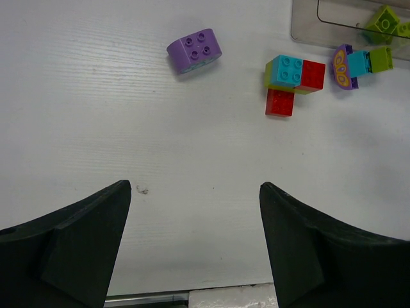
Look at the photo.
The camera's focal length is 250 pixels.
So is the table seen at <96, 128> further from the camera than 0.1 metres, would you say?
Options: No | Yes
Yes
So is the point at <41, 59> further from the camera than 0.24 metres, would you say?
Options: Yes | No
Yes
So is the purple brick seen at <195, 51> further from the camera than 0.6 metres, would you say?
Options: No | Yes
No
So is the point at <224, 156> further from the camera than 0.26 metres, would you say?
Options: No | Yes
Yes
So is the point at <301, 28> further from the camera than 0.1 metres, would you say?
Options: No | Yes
Yes
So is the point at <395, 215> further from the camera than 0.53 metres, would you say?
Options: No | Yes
No
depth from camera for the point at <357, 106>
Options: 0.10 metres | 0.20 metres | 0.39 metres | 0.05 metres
0.39 metres
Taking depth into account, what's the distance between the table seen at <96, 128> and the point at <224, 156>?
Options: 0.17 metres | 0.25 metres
0.17 metres
